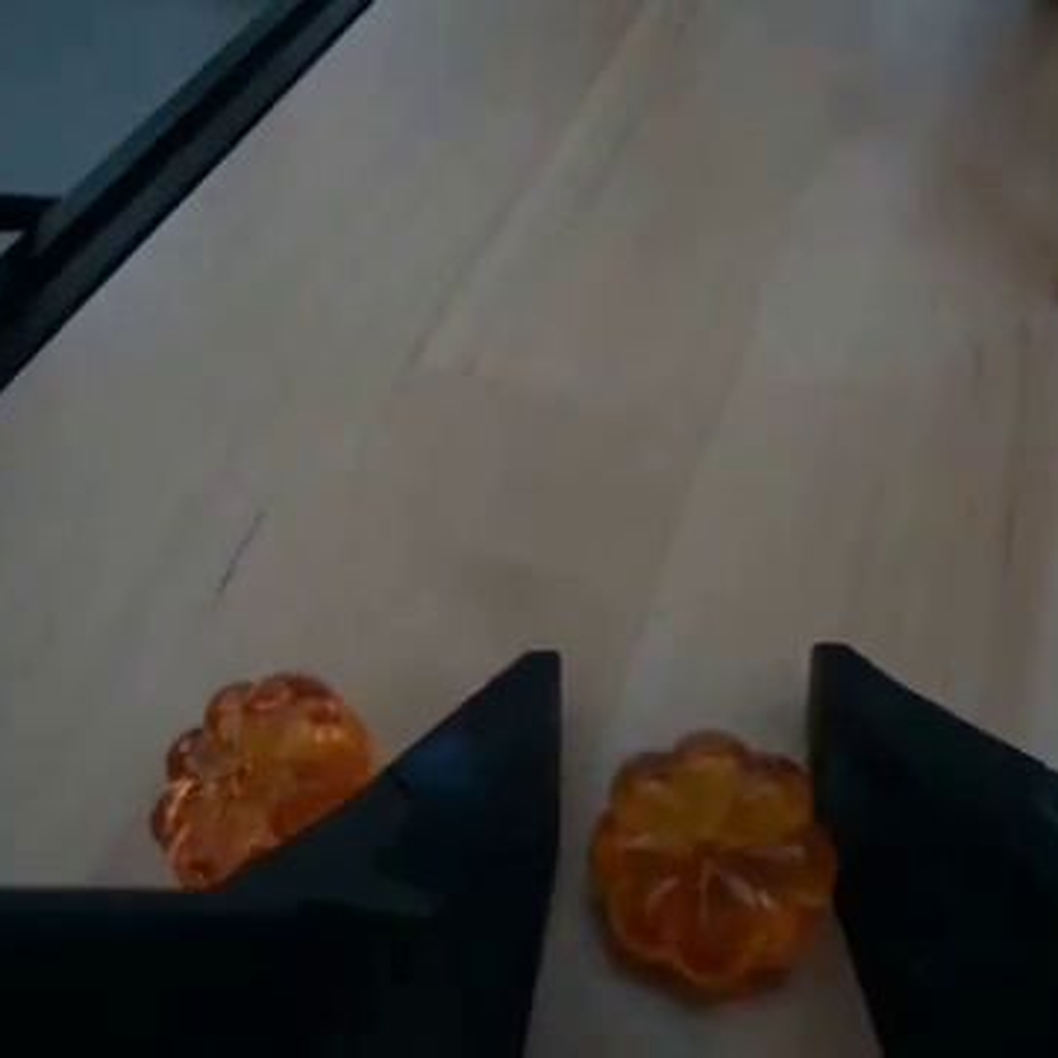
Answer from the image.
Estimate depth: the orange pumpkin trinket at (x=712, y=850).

The orange pumpkin trinket at (x=712, y=850) lies at roughly 92 millimeters from the camera.

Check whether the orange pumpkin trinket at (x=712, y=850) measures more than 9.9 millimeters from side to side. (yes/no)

yes

